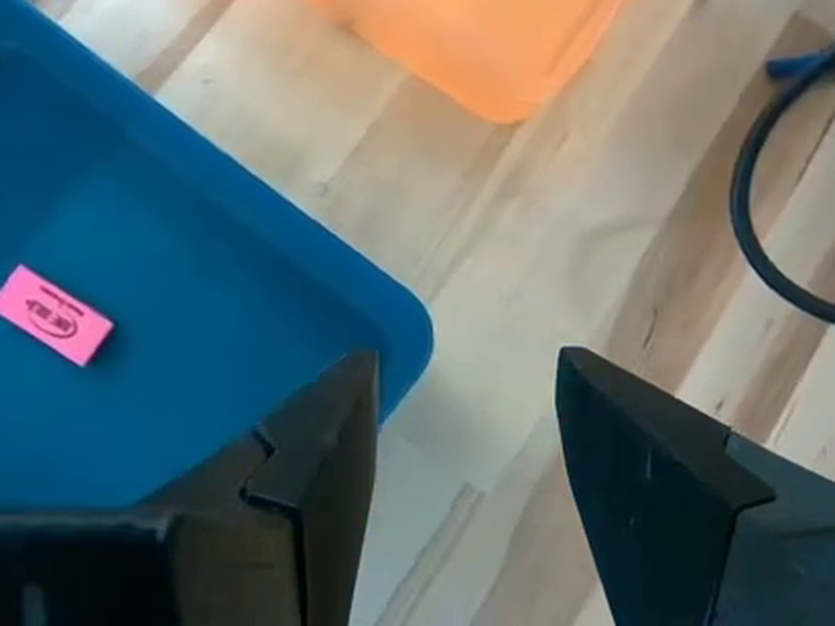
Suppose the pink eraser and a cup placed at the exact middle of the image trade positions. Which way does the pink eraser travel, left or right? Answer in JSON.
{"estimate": "right"}

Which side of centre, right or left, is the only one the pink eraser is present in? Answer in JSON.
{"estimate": "left"}

